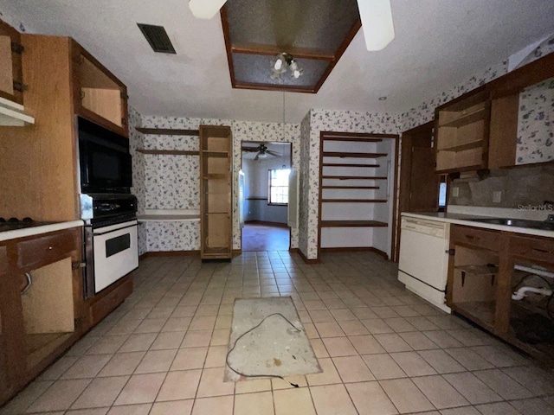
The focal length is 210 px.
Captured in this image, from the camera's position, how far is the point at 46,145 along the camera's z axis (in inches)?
58.6

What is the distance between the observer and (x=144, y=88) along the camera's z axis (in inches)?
108

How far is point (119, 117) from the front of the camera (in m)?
2.07

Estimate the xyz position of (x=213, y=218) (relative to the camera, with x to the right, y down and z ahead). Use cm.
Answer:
(-111, 19, 372)

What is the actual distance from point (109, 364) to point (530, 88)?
13.3 feet

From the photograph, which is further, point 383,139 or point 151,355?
point 383,139

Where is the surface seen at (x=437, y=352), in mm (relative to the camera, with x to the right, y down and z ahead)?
(1172, 1058, 1552)

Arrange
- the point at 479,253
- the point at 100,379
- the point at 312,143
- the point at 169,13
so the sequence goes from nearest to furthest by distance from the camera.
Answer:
the point at 100,379
the point at 169,13
the point at 479,253
the point at 312,143

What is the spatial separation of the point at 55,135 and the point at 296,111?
297 cm

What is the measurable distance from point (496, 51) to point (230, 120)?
139 inches

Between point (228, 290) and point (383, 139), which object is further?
point (383, 139)

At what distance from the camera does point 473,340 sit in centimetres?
169

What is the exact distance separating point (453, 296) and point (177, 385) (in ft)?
7.74

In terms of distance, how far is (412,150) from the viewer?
344 cm

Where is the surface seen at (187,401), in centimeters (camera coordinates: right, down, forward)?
(-49, 106, 116)

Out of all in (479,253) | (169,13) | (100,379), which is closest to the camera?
(100,379)

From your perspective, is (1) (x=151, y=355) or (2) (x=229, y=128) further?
(2) (x=229, y=128)

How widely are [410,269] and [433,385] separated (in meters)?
1.36

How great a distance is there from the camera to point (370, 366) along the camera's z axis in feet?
4.65

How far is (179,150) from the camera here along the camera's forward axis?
3.80 m

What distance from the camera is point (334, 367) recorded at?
54.7 inches

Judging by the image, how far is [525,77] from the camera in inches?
65.1

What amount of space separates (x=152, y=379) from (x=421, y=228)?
8.72 ft
